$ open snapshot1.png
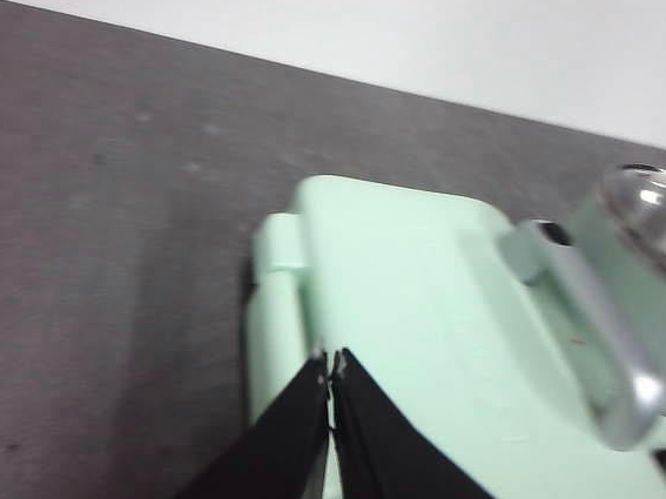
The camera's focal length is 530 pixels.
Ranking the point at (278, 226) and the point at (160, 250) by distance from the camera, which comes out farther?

It would be the point at (160, 250).

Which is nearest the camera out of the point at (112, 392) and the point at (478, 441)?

the point at (478, 441)

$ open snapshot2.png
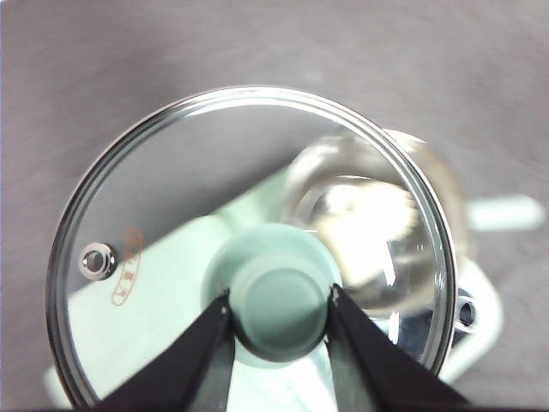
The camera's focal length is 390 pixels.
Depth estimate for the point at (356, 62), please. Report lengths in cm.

Approximately 51.1 cm.

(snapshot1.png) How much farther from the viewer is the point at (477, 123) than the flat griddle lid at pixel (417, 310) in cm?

About 45.4 cm.

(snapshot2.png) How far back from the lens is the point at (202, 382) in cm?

Maybe 7.9 cm.

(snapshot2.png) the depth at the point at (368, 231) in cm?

I'd say 21.9 cm.

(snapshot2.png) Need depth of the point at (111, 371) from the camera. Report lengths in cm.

Depth: 23.0 cm.

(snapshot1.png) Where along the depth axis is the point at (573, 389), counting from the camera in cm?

It's 28.2 cm away.

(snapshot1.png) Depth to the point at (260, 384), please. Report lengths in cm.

Looks like 27.9 cm.

